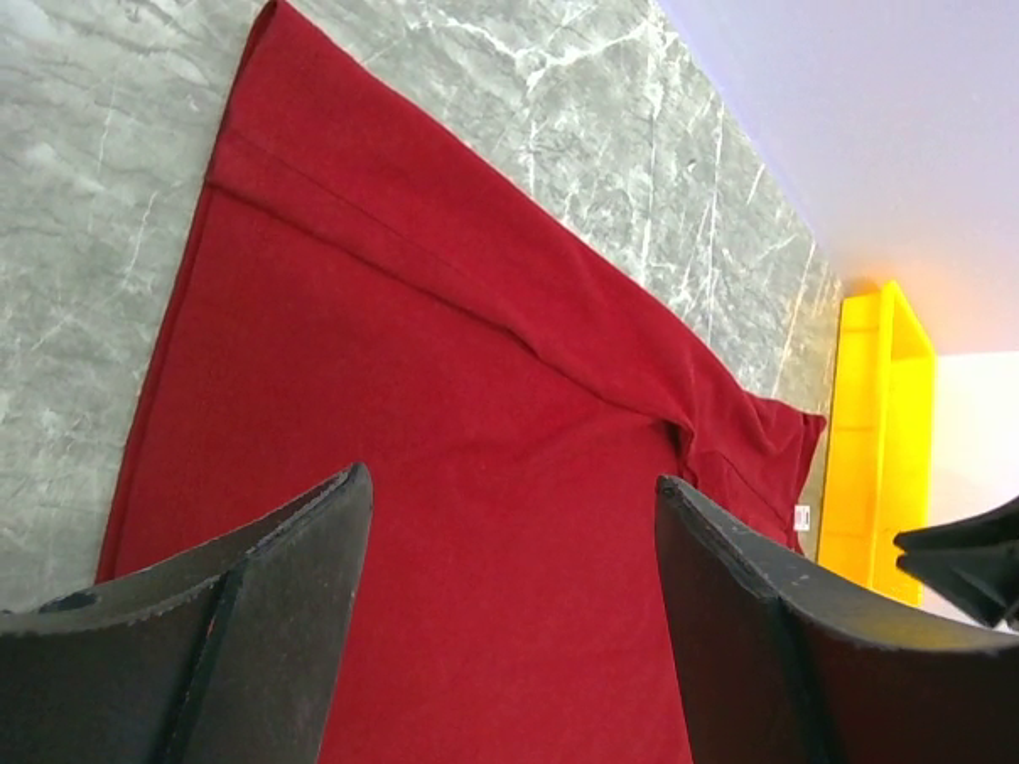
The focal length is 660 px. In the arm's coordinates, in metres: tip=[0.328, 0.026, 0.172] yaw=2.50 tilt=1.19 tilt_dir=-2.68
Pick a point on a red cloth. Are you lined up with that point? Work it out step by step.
Red cloth: pixel (380, 307)
Going straight down, the gripper lands at: (219, 476)
Offset right in the image ≈ 0.069 m
Offset up in the image ≈ 0.079 m
Image right, in the arm's axes = (cos(yaw), sin(yaw)) = (cos(2.50), sin(2.50)) = (-0.801, 0.598)
Image up, in the arm's axes = (-sin(yaw), cos(yaw)) = (-0.598, -0.801)
Move = offset right × image right + offset up × image up = 0.069 × (-0.801, 0.598) + 0.079 × (-0.598, -0.801) = (-0.103, -0.022) m
Goal = tip + move = (0.328, 0.026) + (-0.103, -0.022) = (0.225, 0.004) m
Length of the move = √((-0.103)² + (-0.022)²) = 0.105 m
Lined up (within 0.02 m)? 0.105 ≥ 0.02, so no
